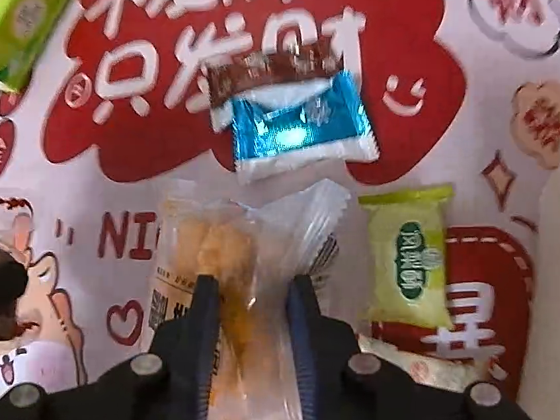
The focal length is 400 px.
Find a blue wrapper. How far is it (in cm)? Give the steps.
Location: (326, 124)
Endpoints: (233, 136), (366, 114)
Apparent size = √((366 − 233)² + (136 − 114)²) = 135 px
Physical size ≈ 7.6 cm
Depth = focal length × physical size / apparent size = 400 × 7.6 / 135 = 22.5 cm
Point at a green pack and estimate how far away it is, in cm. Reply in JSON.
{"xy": [14, 22], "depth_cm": 30.9}
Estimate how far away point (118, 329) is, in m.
0.237
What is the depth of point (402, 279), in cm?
18.4
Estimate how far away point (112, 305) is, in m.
0.243
